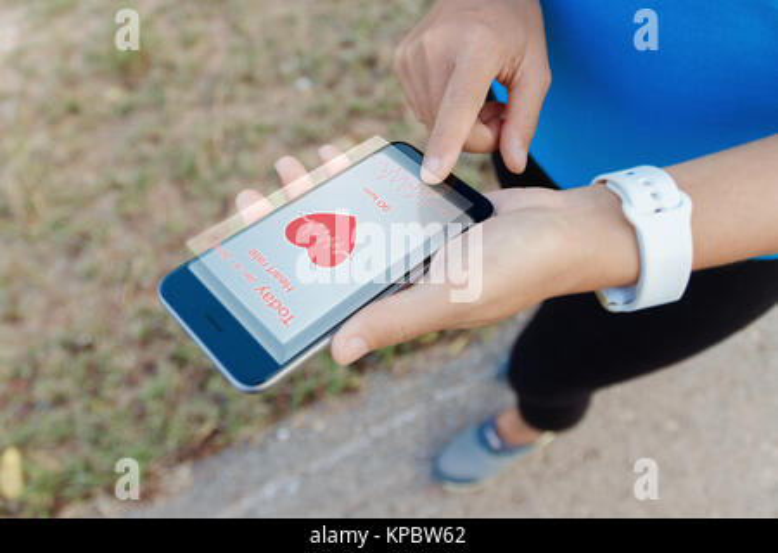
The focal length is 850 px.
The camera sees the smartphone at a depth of 15.5 inches.
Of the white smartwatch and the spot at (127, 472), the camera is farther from the spot at (127, 472).
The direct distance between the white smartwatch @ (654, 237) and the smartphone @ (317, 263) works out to 6.0 inches.
